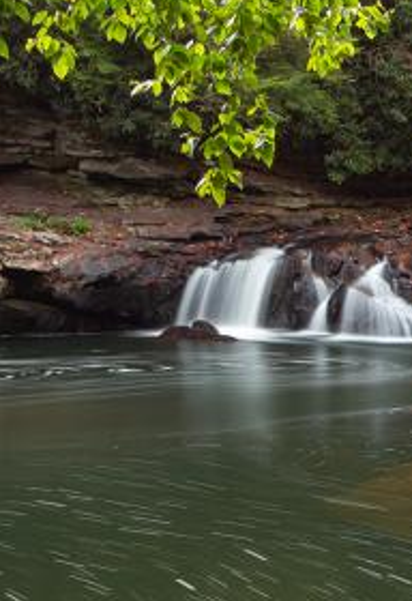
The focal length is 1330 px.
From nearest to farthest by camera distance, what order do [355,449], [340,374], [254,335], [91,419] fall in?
[355,449]
[91,419]
[340,374]
[254,335]

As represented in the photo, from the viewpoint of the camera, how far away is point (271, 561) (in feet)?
27.5

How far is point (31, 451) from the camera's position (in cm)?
1273

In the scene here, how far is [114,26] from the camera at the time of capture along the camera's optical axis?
5.61 m

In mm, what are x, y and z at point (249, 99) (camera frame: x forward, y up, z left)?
(25309, 3788, -839)

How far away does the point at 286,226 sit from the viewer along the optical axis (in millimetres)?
25934

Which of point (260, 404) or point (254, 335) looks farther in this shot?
point (254, 335)

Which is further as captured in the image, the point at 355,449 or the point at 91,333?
the point at 91,333

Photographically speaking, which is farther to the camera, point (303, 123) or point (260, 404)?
point (303, 123)

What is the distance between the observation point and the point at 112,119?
27599 millimetres

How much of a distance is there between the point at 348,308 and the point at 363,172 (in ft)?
20.1

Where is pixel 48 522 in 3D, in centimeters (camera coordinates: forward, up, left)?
(964, -160, 113)

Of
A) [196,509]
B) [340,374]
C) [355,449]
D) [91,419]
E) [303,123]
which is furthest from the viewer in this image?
[303,123]

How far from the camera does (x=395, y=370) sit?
1847cm

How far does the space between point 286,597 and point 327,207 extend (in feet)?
67.4

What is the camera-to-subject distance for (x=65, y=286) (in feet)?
74.9

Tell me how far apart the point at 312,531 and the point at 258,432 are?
4.44 m

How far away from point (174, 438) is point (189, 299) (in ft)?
33.6

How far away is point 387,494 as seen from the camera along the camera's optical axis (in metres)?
10.2

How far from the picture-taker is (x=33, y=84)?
89.9 ft

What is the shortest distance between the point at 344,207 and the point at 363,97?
8.17 feet

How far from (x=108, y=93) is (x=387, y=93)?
588 centimetres

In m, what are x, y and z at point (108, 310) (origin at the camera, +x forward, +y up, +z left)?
(23.39, -0.17, 1.69)
